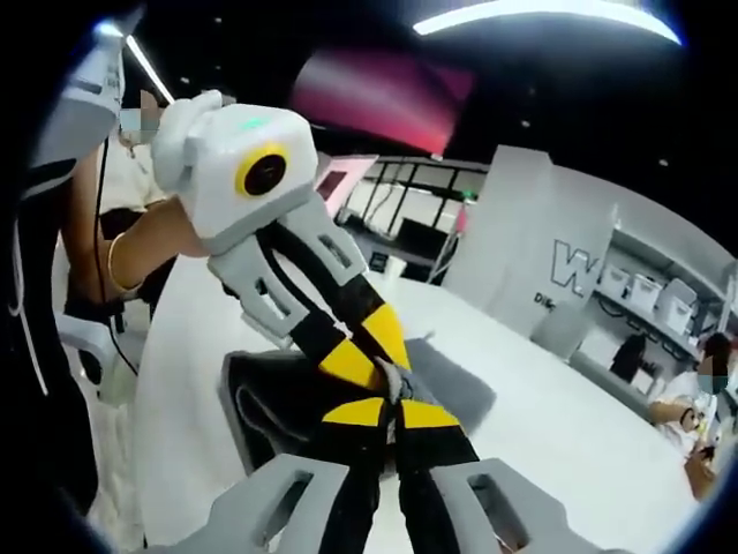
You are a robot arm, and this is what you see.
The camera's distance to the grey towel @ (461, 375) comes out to 15.3 in.
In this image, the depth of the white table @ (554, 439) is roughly 10.9 in.
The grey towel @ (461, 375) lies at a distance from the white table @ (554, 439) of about 8.6 in.
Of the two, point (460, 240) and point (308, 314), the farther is point (460, 240).
